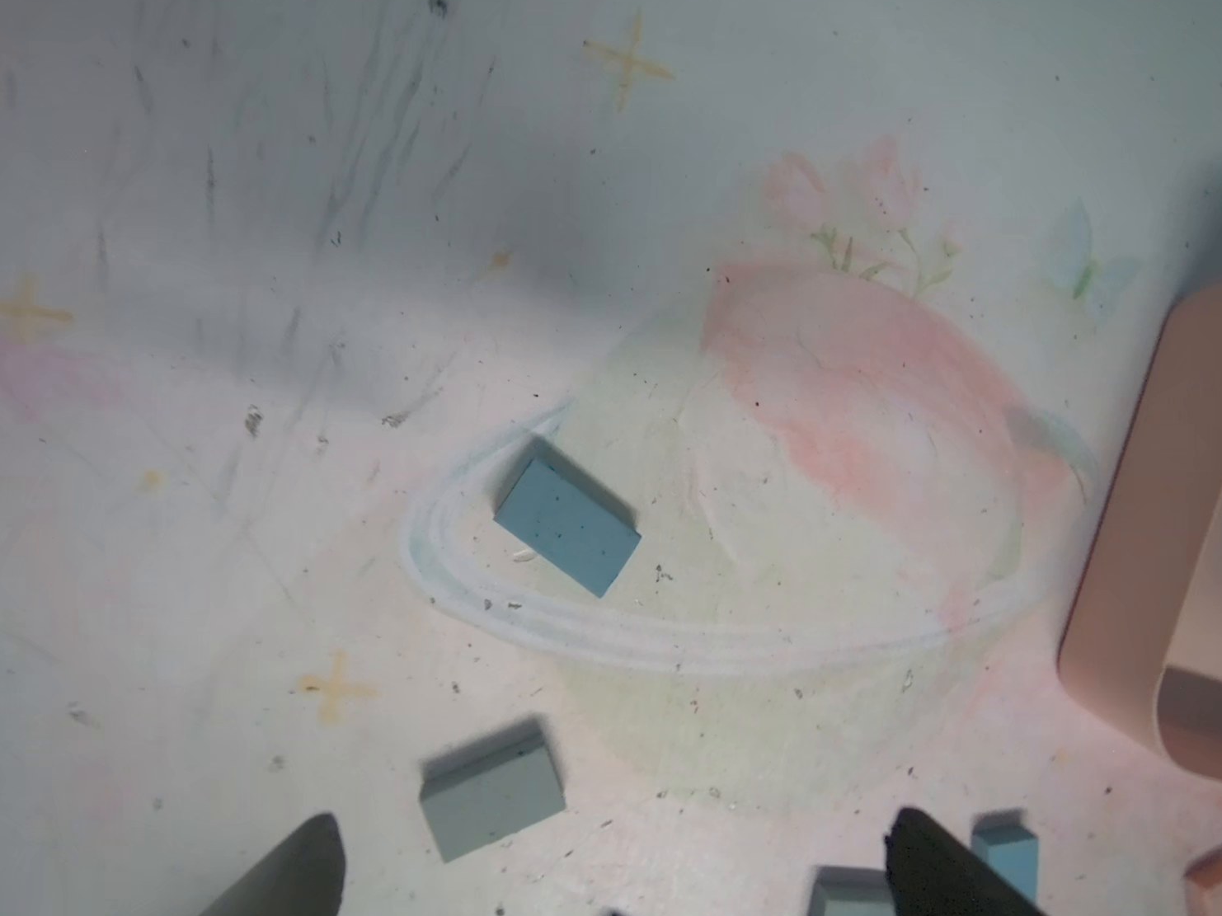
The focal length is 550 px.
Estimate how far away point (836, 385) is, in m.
0.21
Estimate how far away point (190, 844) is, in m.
0.18
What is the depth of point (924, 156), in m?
0.20
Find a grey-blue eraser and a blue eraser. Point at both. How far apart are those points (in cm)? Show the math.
Grey-blue eraser: pixel (497, 794), depth ≈ 18.9 cm
Blue eraser: pixel (552, 516), depth ≈ 18.4 cm
Gap across the image ≈ 9.1 cm
Depth gap = 18.9 − 18.4 = 0.5 cm
Straight-line distance = √(gap across the image² + depth gap²) = √(9.1² + 0.5²) = 9.1 cm
